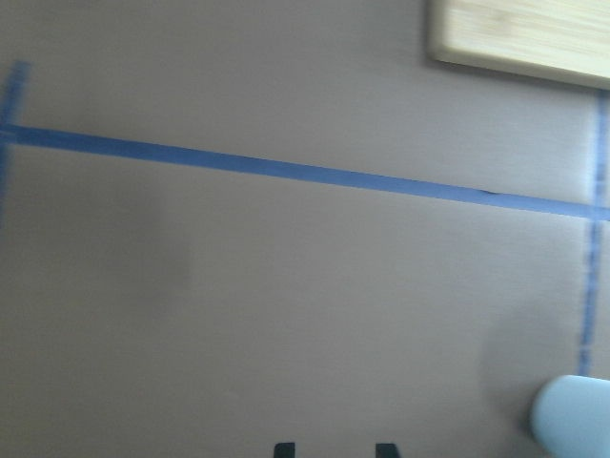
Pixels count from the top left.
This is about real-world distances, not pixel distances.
measured distance the spot at pixel (162, 96) to the spot at pixel (501, 68):
23.0 cm
the spot at pixel (501, 68) depth (from camera):
31.0 cm
depth difference (the spot at pixel (469, 103) farther than the spot at pixel (162, 96)):
5.8 cm
